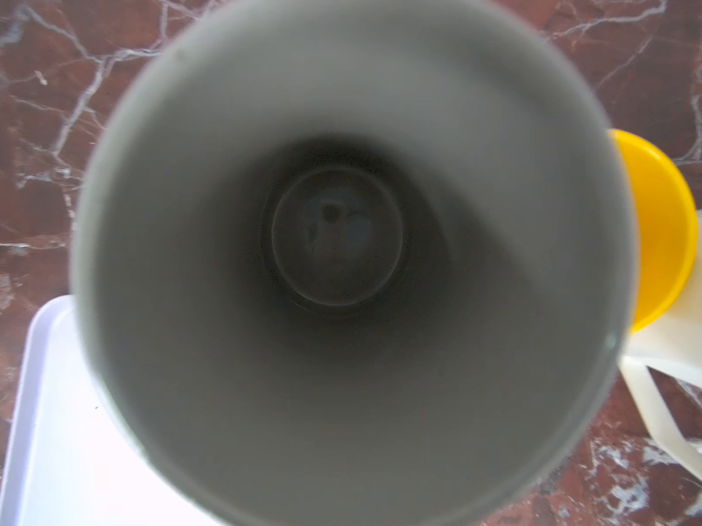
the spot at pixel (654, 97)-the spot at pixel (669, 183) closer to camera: The spot at pixel (669, 183).
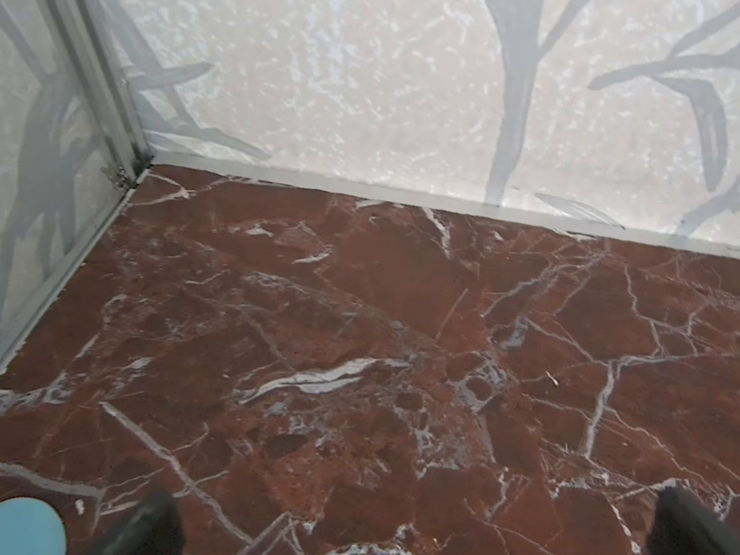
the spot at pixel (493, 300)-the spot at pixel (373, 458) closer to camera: The spot at pixel (373, 458).
